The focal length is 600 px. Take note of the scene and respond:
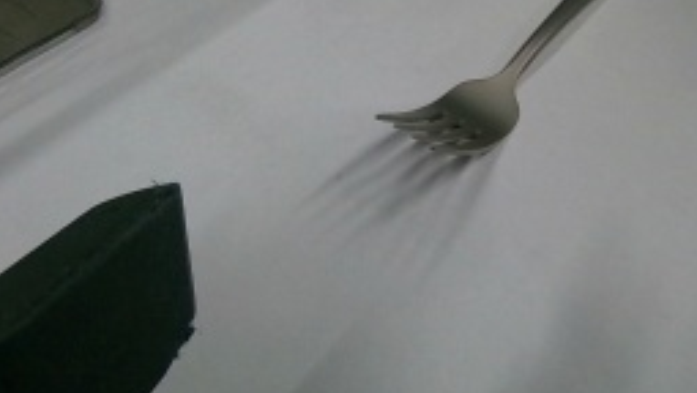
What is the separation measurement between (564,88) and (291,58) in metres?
0.089

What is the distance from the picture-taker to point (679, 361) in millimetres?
132

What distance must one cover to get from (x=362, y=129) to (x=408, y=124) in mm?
14

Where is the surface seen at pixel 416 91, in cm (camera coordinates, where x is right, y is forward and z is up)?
(2.2, 18.3, 3.3)

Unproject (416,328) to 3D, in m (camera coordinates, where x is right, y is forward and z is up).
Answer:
(0.016, 0.137, -0.030)

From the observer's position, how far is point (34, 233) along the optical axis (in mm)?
150

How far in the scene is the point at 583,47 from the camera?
7.85 inches

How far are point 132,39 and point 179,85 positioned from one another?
0.027m

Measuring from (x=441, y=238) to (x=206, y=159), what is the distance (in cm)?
6.6

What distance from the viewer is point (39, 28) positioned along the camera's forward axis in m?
0.183

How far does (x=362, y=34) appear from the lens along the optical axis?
7.82 inches

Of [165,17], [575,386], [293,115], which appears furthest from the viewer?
[165,17]

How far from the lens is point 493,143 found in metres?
0.171

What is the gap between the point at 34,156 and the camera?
164mm

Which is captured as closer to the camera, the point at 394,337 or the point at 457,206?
the point at 394,337

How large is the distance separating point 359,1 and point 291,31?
0.096 feet

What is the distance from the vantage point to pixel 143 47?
0.191 meters

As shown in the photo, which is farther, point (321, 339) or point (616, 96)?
point (616, 96)

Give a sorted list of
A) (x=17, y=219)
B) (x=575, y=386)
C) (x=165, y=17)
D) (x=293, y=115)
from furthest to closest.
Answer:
(x=165, y=17) > (x=293, y=115) > (x=17, y=219) > (x=575, y=386)

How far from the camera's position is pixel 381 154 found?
16.7 cm

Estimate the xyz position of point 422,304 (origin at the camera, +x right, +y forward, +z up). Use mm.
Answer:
(18, 140, -25)

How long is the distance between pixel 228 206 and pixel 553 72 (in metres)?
0.114

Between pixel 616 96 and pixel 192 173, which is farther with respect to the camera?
pixel 616 96
